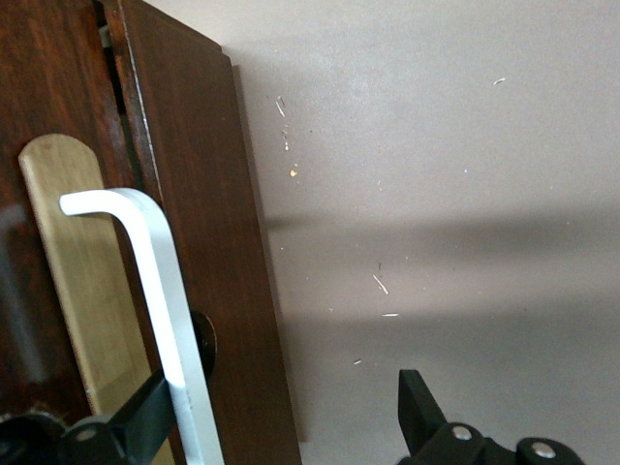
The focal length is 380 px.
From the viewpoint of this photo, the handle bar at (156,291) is 12.3 centimetres away.
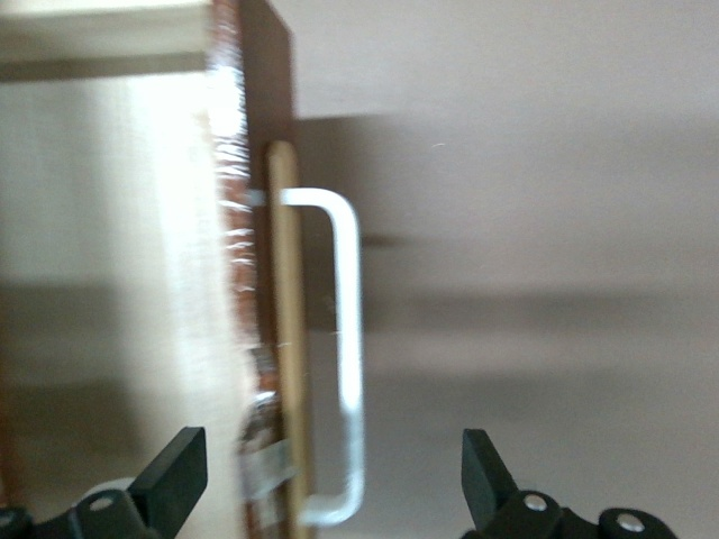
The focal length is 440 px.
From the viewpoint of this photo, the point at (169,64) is 23.2 centimetres away.
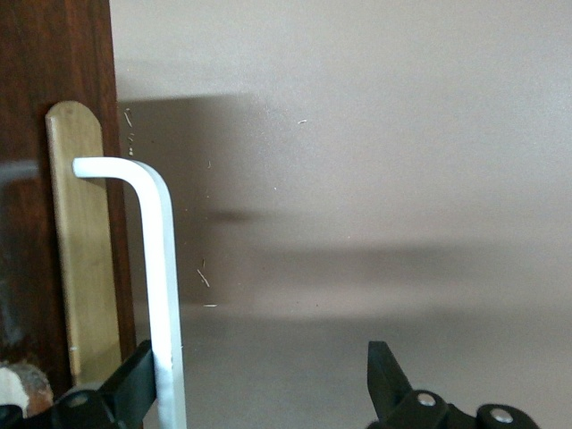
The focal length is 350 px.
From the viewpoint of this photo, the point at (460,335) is 27.5 centimetres away.
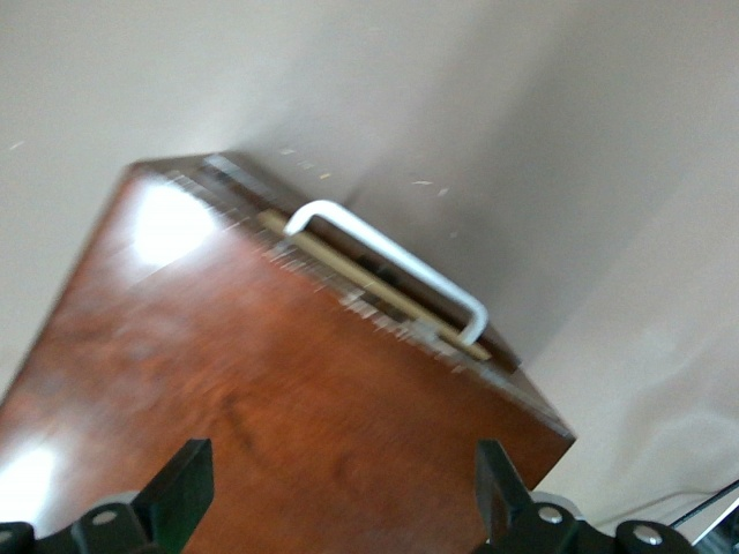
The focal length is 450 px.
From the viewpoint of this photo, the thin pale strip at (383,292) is 32.4 centimetres away.
